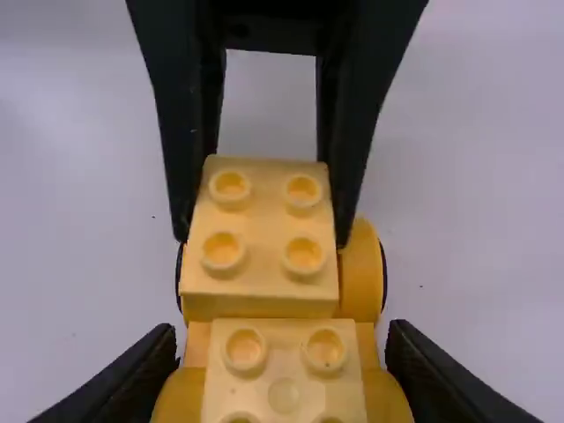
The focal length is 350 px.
Compute the distance between the fingertips and the yellow block at pixel (257,239). A rough figure will do. Answer: It's 4 centimeters.
